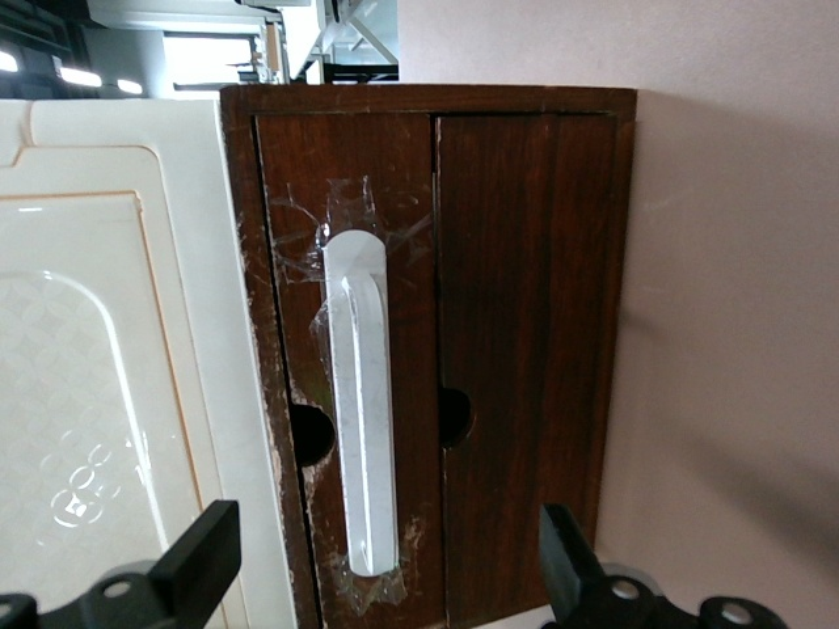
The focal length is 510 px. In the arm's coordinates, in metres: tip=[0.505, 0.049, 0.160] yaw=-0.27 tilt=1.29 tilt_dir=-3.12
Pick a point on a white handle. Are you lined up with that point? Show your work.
White handle: pixel (354, 254)
Spot straight below the gripper: (788, 393)
Gap right in the image ≈ -0.112 m
Gap up in the image ≈ 0.042 m
Image right, in the arm's axes = (cos(yaw), sin(yaw)) = (cos(-0.27), sin(-0.27)) = (0.964, -0.267)
Image up, in the arm's axes = (-sin(yaw), cos(yaw)) = (0.267, 0.964)
Move = gap right × image right + gap up × image up = -0.112 × (0.964, -0.267) + 0.042 × (0.267, 0.964) = (-0.097, 0.070) m
Goal = tip + move = (0.505, 0.049) + (-0.097, 0.070) = (0.408, 0.119) m
Distance to move = √((-0.097)² + 0.070²) = 0.120 m
Lined up (within 0.02 m)? 0.120 ≥ 0.02, so no
